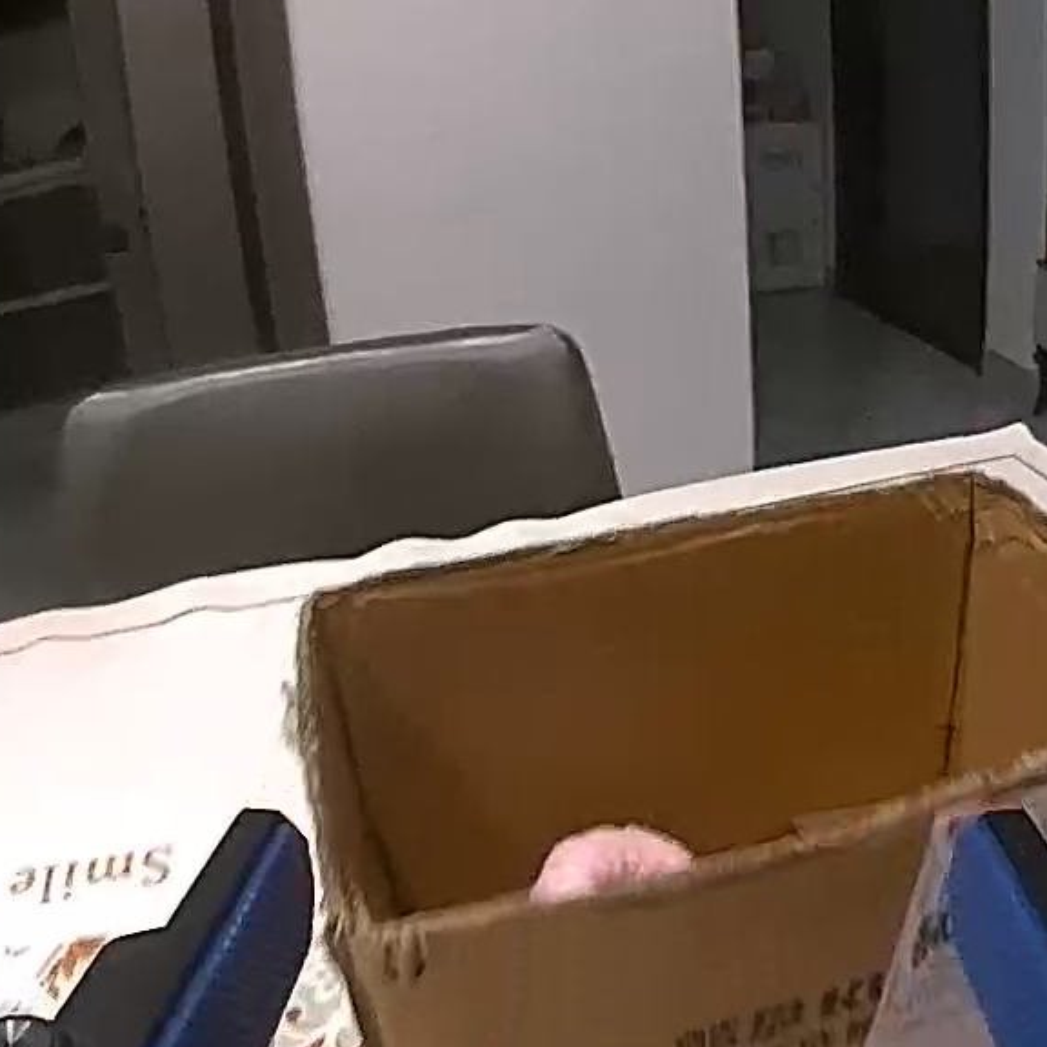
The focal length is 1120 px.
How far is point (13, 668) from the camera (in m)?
0.581
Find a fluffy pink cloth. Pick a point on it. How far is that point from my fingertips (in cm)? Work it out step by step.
Where the fingertips would meet: at (628, 830), depth ≈ 13.1 cm
Fluffy pink cloth: at (568, 857), depth ≈ 33.4 cm
Ahead = object depth − fingertip depth = 33.4 − 13.1 = 20.3 cm
Right of the fingertips ≈ -1.9 cm
Down from the fingertips ≈ 6.3 cm
Total distance = √(ahead² + right² + down²) = √(20.3² + (-1.9)² + 6.3²) = 21.3 cm
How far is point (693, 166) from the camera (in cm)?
146.3
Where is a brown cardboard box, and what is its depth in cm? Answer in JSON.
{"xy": [800, 684], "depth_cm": 39.1}
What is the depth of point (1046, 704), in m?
0.354
